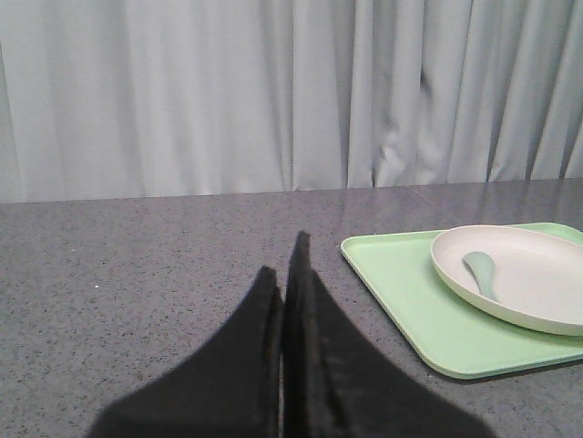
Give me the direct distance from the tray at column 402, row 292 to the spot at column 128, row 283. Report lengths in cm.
Roughly 31.1 cm.

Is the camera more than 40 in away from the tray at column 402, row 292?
No

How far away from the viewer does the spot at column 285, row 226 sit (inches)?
About 26.5 in.

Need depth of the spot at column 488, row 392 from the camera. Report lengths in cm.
It's roughly 37.7 cm from the lens.

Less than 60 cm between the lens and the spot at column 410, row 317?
Yes

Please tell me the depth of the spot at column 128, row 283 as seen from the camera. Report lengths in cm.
Looks like 51.1 cm.

